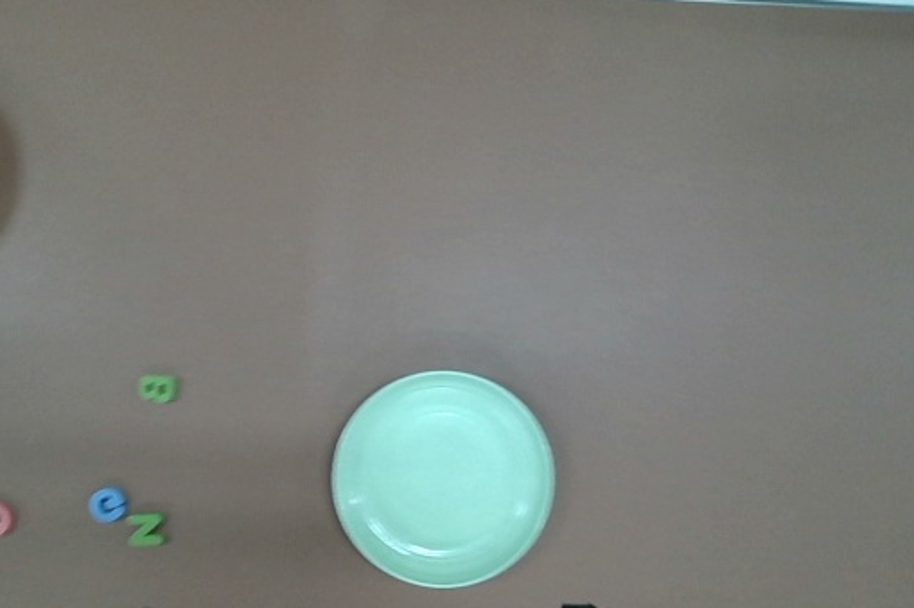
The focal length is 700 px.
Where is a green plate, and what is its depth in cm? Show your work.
Position in the image: (444, 463)
Edges: (333, 479), (553, 479)
Size in the image = 553 - 333 = 220 px
Actual size ≈ 20.1 cm
Depth = focal length * actual size / size in the image = 700 * 20.1 / 220 = 64.0 cm
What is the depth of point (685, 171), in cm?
65.1
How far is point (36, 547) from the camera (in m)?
0.661
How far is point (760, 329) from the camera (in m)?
0.650
